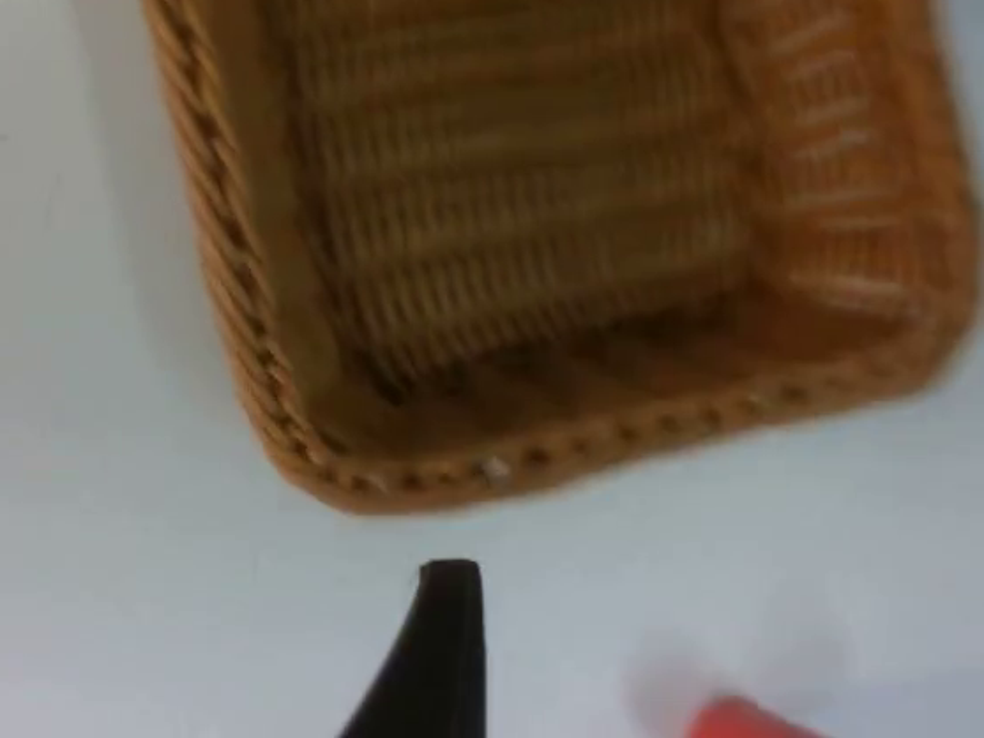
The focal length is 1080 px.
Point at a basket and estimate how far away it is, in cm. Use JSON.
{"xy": [578, 180], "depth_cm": 33.5}
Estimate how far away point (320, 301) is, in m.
0.309
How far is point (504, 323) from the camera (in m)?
0.327
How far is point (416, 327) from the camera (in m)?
0.321
